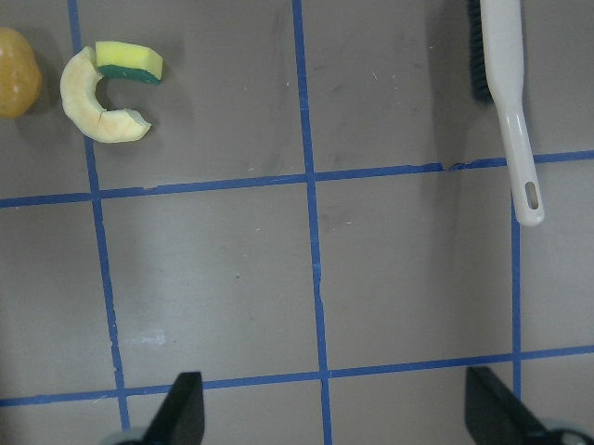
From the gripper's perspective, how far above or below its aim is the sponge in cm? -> up 19.1 cm
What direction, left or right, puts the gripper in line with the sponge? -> left
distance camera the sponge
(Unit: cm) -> 42.4 cm
